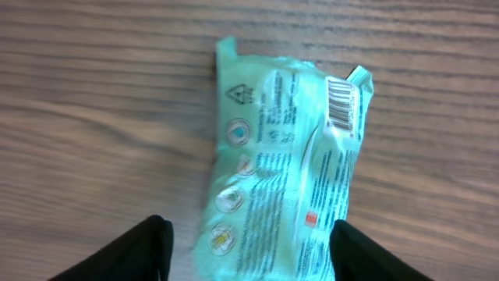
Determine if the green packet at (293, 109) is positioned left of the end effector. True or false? false
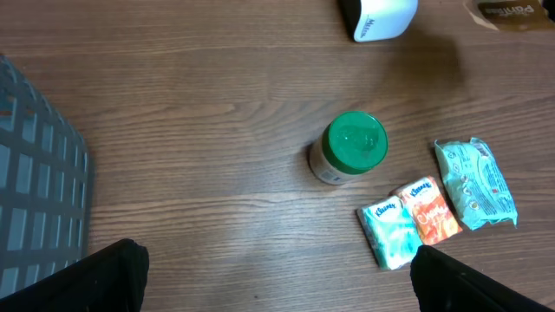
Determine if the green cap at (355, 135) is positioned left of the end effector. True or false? false
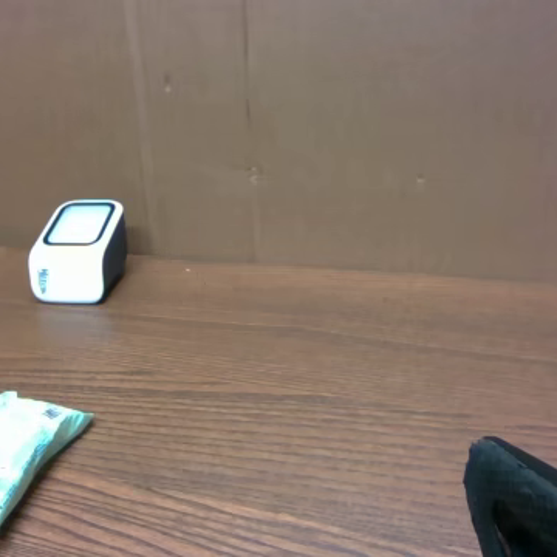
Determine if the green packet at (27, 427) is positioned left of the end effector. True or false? true
